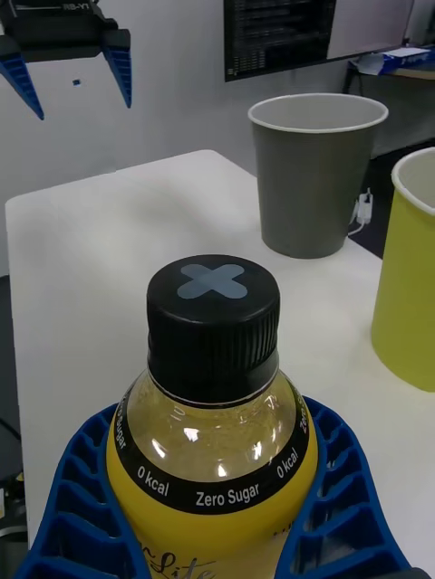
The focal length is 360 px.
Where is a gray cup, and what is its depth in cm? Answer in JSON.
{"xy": [316, 172], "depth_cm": 51.3}
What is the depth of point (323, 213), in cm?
56.6
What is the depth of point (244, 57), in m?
1.51
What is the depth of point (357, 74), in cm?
215.3
